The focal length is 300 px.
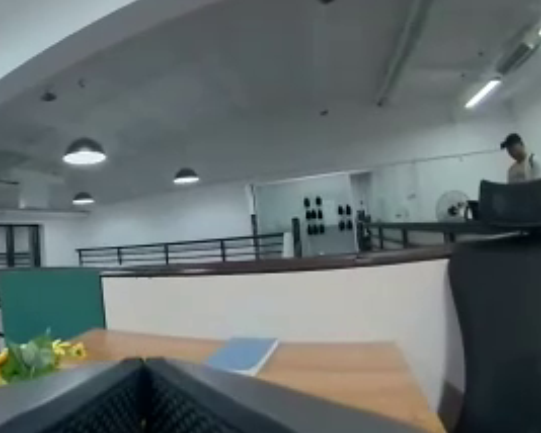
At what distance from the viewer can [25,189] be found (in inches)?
146.92

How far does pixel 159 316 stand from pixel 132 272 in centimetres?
18.2

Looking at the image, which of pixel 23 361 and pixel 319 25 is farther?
pixel 319 25

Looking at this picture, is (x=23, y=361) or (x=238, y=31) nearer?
(x=23, y=361)

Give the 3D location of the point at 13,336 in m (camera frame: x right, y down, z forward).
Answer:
(-1.162, 0.614, 1.039)

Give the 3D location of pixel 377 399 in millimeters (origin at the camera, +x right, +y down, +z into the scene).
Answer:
(229, 346, 581)

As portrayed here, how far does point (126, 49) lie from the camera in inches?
109.59

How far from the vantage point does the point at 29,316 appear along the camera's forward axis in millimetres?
1026

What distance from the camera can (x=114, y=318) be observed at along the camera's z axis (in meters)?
0.97

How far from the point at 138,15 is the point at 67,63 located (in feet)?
1.76

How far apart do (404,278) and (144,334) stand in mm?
813

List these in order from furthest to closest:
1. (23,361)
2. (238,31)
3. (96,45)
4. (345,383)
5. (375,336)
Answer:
(238,31)
(96,45)
(375,336)
(345,383)
(23,361)

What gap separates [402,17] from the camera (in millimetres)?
3364

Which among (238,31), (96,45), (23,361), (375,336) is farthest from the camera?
(238,31)

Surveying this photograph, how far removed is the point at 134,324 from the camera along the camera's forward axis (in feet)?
3.17

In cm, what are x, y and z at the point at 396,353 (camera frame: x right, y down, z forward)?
(33.7, 33.9, 79.1)

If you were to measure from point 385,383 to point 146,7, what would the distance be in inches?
61.24

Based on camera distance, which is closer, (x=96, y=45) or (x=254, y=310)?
(x=254, y=310)

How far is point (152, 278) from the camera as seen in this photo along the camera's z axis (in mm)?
962

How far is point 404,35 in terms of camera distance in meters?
3.63

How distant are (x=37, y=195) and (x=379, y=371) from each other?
5124 millimetres

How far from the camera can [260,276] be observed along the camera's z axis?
0.92 m

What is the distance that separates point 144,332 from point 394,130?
17.374ft
